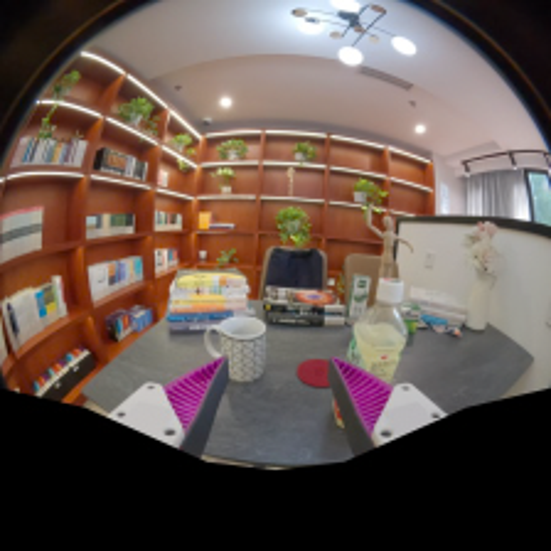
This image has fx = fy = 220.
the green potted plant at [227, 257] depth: 2.698 m.
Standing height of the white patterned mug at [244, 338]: 0.094 m.
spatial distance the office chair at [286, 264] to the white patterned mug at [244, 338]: 0.995 m.
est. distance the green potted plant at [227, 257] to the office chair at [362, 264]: 1.853 m.
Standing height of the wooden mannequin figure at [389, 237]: 0.327 m.
